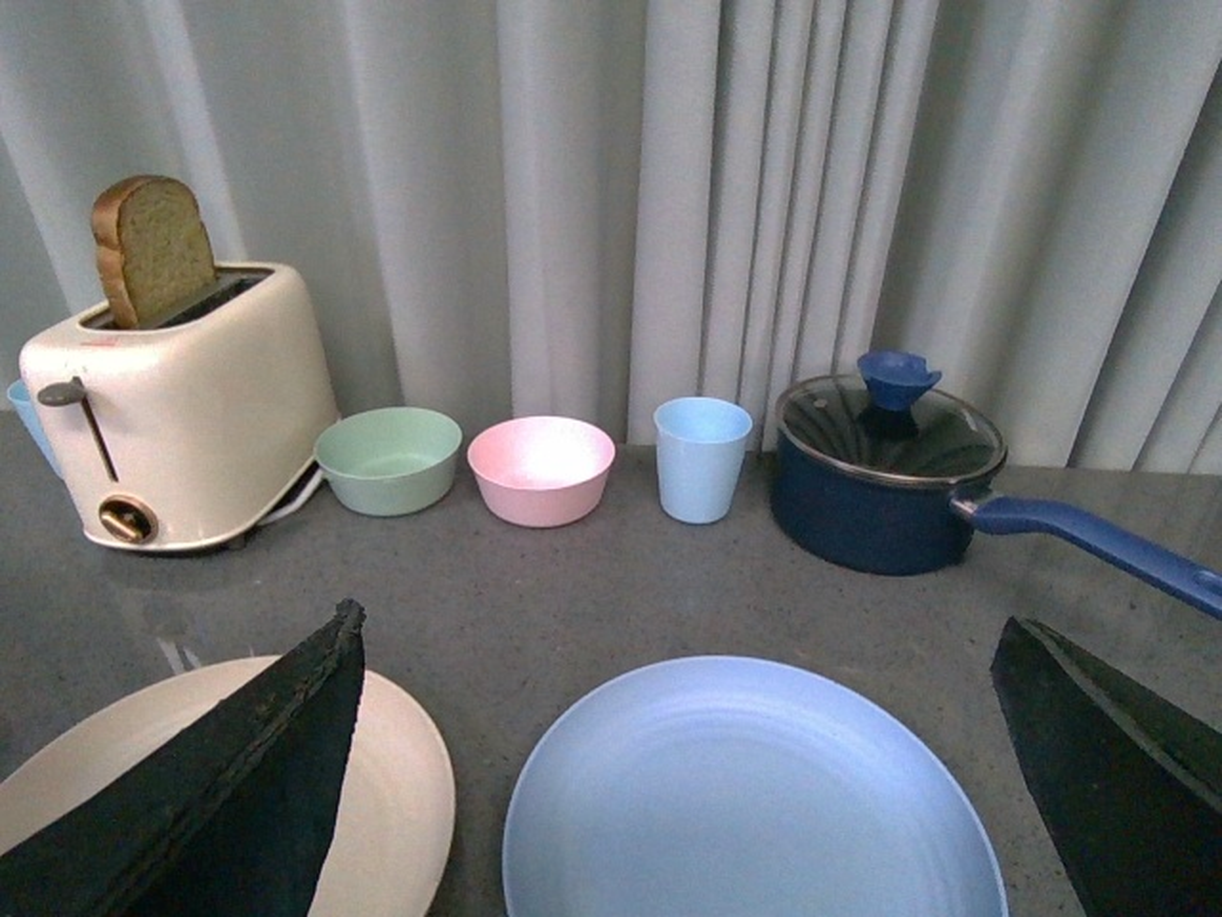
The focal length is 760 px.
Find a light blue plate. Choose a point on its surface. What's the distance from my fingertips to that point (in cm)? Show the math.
Where the fingertips would meet: at (671, 638), depth ≈ 10.0 cm
Light blue plate: at (743, 795), depth ≈ 38.8 cm
Forward = object depth − fingertip depth = 38.8 − 10.0 = 28.8 cm
Right of the fingertips ≈ 6.0 cm
Down from the fingertips ≈ 14.6 cm
Total distance = √(forward² + right² + down²) = √(28.8² + 6.0² + 14.6²) = 32.8 cm
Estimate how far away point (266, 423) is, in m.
0.573
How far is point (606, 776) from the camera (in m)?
0.392
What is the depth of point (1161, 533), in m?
0.615
